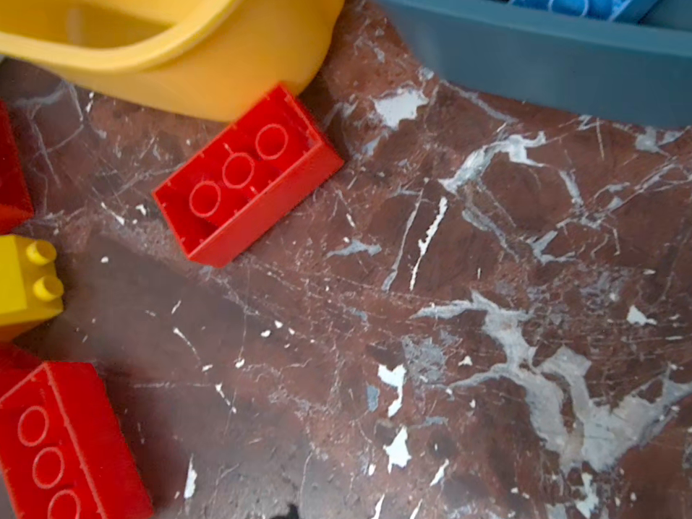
Q1. which one is more distant pixel column 84, row 38 or pixel column 553, row 272
a: pixel column 553, row 272 b: pixel column 84, row 38
A1. b

Q2. How long would a straight line from pixel column 666, row 390 to pixel column 351, row 449 be?
a: 8 inches b: 4 inches
A2. b

Q3. Say how far pixel column 105, row 125 is from pixel column 275, row 125.
a: 4 inches b: 2 inches
A3. a

Q4. Could you work out the distance between pixel column 84, row 38 and pixel column 191, row 195?
a: 7 inches b: 5 inches
A4. b

Q5. How far away from the viewer does pixel column 351, row 449 sit?
a: 7 inches b: 11 inches c: 18 inches d: 5 inches
A5. a

Q6. What is the depth value of pixel column 666, row 390?
a: 3 inches b: 6 inches
A6. b

Q7. quick q: pixel column 191, row 195 farther from cam than pixel column 105, row 125?
a: No b: Yes
A7. a

